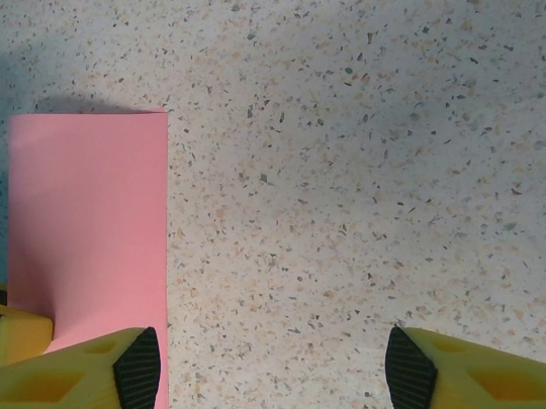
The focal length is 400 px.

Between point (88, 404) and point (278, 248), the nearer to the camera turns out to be point (88, 404).
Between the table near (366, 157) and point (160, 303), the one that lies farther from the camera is point (160, 303).
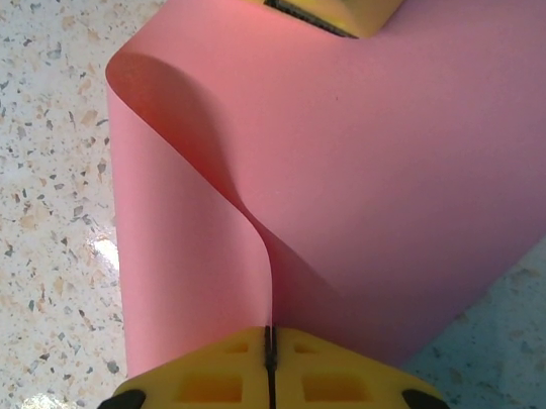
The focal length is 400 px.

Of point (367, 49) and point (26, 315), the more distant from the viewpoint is point (26, 315).
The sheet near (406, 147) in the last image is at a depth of 8.4cm.
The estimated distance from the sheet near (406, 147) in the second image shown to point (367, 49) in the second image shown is 2.3cm.
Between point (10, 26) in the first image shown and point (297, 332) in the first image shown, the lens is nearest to point (297, 332) in the first image shown.
